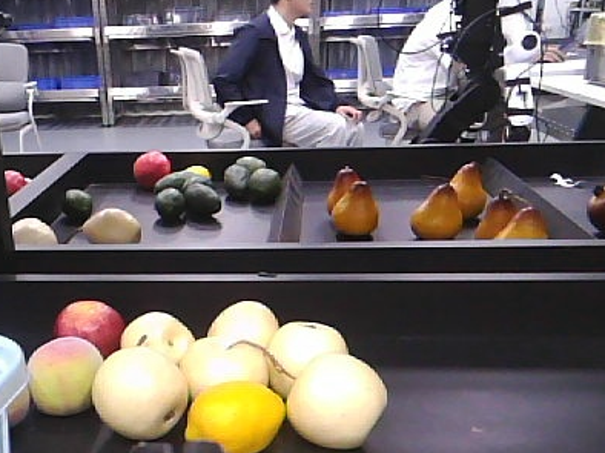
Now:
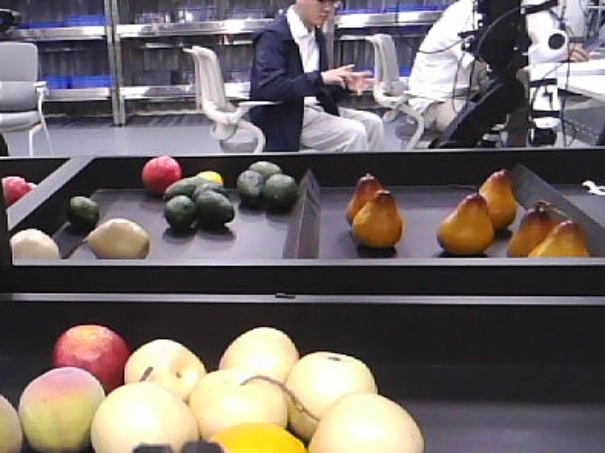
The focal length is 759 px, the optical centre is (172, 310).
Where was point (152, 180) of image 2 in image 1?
[143, 174]
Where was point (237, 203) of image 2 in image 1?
[224, 195]
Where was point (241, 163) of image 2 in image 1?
[228, 158]
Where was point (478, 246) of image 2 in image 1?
[448, 232]
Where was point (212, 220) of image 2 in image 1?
[200, 211]
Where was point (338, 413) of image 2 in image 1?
[313, 372]
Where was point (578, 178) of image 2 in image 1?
[545, 172]
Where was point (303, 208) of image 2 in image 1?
[286, 199]
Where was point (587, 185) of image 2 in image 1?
[554, 177]
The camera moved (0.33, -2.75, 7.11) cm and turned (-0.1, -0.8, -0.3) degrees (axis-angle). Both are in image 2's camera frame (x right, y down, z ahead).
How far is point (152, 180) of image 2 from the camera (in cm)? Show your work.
Match in image 1: (143, 174)
Lens distortion: small
With the camera's turn undone = (143, 174) rotated by (0.1, 0.8, 0.3) degrees = (154, 173)
Shift in y = 173 - 180 = -7 px, too small to triangulate
Depth ~ 152.3 cm
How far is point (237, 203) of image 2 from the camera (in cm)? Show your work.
Match in image 1: (224, 195)
Lens distortion: small
With the camera's turn undone = (224, 195) rotated by (0.1, 0.8, 0.3) degrees = (235, 194)
Shift in y = 194 - 203 = -9 px, too small to triangulate
Depth ~ 146.9 cm
